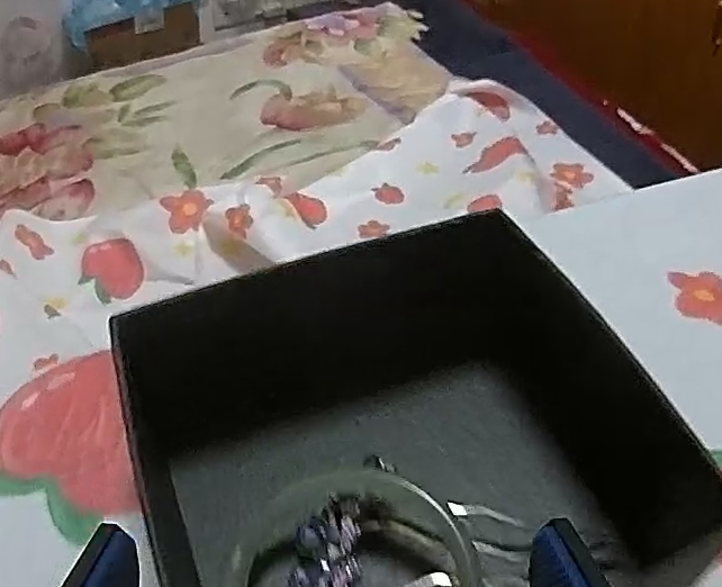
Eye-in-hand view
**Question:** At what distance from the camera does the spot at pixel 173,47 appear? No need to be exact.
**Answer:** 1668 mm.

**Question:** Depth to the spot at pixel 426,305, please. No need to be exact.
**Answer:** It's 226 mm away.

**Question:** please estimate depth for the spot at pixel 539,460
No need to be exact.
**Answer:** I'd estimate 215 mm.

**Question:** For the spot at pixel 309,105 and the spot at pixel 45,514, which is farther from the camera?
**Answer:** The spot at pixel 309,105 is more distant.

**Question:** The spot at pixel 650,505 — depth? No need to be exact.
**Answer:** About 172 mm from the camera.

**Question:** So how far away from us is the spot at pixel 288,439 in this picture? No need to be exact.
**Answer:** Roughly 223 mm.

